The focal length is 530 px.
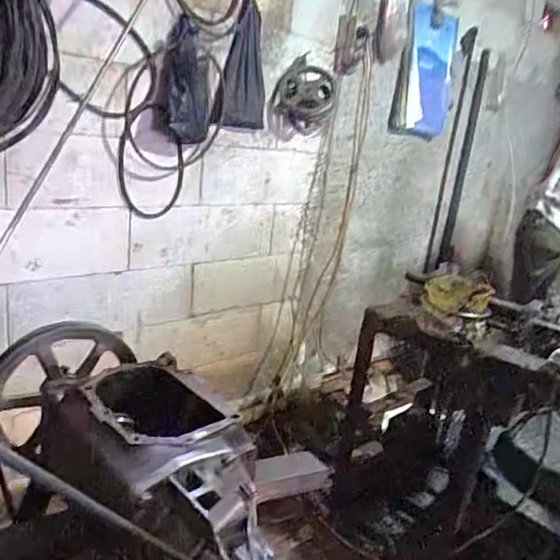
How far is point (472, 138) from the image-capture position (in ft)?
8.914

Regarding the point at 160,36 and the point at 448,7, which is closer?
the point at 160,36

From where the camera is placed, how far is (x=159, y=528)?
0.516 m

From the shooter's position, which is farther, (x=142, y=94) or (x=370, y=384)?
(x=370, y=384)

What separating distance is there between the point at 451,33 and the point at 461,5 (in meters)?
0.131

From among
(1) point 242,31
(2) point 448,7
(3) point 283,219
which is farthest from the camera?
(2) point 448,7

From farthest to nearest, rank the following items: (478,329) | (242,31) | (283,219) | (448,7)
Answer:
(448,7), (283,219), (242,31), (478,329)

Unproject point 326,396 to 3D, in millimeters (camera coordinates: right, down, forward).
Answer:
(191, 474, 2151)

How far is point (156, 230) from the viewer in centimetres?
167.9

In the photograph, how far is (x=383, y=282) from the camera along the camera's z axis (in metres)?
2.673

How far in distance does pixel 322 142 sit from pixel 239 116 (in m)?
0.399

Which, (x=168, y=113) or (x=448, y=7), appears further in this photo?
(x=448, y=7)

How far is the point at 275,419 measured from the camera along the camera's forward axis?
84.31 inches

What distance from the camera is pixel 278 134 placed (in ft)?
6.169

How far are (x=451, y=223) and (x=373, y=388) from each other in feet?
3.199

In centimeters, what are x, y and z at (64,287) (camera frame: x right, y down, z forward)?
(-63.3, 2.1, 154.8)

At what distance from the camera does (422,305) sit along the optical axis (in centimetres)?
139.0

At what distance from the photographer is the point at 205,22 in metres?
1.531

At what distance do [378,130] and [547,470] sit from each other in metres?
1.417

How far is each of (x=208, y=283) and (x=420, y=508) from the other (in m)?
1.013

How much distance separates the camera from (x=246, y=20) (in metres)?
1.514

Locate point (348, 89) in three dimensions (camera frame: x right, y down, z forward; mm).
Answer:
(255, -711, 1972)

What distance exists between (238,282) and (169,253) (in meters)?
0.347
